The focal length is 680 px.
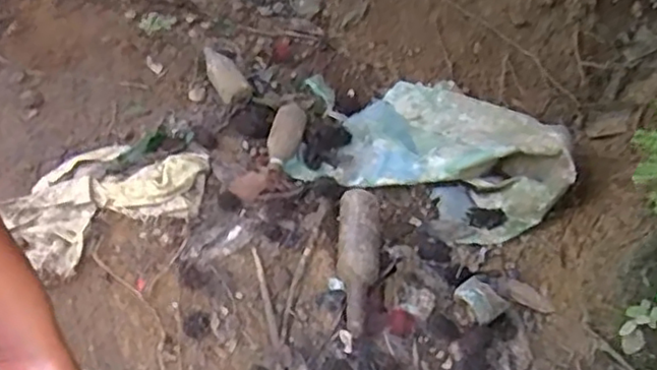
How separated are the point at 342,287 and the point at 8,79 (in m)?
0.964

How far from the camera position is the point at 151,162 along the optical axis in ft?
4.742

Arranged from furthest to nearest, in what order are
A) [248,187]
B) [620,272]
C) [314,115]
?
1. [314,115]
2. [248,187]
3. [620,272]

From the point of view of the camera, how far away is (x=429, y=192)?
147.8cm

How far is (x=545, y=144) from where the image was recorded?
140.2cm

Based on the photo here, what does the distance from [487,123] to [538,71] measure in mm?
192

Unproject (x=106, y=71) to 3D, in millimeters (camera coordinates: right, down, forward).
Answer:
(-544, -278, 1675)

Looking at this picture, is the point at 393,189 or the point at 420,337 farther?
the point at 393,189

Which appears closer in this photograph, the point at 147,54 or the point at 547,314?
the point at 547,314

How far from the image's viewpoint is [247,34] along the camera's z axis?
1.763m

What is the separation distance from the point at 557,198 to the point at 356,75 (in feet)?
1.906

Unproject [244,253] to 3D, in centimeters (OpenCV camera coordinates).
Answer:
(-16.7, 13.7, 136.3)

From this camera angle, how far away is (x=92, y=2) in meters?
1.807

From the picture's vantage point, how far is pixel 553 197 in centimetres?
140.5

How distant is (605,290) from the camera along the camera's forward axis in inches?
47.88

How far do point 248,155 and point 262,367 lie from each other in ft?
1.622

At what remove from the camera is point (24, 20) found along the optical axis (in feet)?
5.755

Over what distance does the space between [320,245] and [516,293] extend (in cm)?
39.3

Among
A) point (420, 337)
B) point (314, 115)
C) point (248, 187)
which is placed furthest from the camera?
point (314, 115)

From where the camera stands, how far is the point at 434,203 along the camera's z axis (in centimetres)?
146.4

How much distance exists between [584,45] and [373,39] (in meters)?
0.525

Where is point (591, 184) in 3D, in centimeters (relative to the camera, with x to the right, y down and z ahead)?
(55.0, -0.1, 143.1)

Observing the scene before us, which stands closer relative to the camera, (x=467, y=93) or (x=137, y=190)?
(x=137, y=190)
